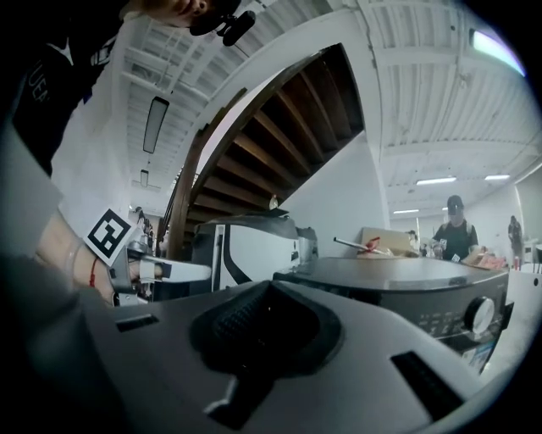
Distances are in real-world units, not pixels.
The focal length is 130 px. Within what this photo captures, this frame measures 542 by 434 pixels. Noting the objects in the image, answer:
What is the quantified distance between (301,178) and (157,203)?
539.8 centimetres

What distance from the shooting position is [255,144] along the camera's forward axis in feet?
3.946

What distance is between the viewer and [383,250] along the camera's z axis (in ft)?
2.519

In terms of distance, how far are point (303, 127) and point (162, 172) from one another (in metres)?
3.716

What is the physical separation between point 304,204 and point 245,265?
4.782 feet

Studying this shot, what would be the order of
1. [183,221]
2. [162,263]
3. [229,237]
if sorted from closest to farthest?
1. [162,263]
2. [229,237]
3. [183,221]

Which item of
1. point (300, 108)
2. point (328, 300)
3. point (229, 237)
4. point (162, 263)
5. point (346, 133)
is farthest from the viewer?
point (346, 133)

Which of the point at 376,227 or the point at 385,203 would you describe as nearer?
the point at 376,227

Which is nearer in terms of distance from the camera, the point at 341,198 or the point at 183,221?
the point at 183,221

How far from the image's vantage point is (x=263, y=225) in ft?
2.016

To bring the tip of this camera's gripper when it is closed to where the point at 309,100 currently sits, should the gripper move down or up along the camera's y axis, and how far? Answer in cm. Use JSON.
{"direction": "up", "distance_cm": 117.5}

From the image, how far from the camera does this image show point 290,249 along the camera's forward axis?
67.6cm

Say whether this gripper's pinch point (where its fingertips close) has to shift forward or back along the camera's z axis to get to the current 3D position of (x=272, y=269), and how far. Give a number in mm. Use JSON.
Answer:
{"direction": "forward", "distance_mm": 457}

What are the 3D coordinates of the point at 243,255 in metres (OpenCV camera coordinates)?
(-0.139, 0.183, 0.582)

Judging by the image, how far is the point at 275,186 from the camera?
5.981ft

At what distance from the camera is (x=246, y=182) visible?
4.996 ft

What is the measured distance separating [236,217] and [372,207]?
158.3cm

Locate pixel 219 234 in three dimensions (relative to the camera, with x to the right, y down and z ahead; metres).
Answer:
(-0.288, 0.095, 0.660)

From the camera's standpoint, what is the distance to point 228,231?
63.8 cm

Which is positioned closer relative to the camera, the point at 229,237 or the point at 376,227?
the point at 229,237

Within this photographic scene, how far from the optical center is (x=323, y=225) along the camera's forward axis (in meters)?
1.656

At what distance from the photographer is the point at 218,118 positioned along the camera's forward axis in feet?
3.811

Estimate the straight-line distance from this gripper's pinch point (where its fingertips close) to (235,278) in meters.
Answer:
0.542

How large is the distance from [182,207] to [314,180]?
5.778ft

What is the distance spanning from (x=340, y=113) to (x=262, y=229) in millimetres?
1605

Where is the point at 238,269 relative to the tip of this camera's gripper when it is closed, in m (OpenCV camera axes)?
(-0.156, 0.199, 0.464)

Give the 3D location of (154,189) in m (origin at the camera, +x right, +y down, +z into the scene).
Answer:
(-4.110, -0.953, 3.454)
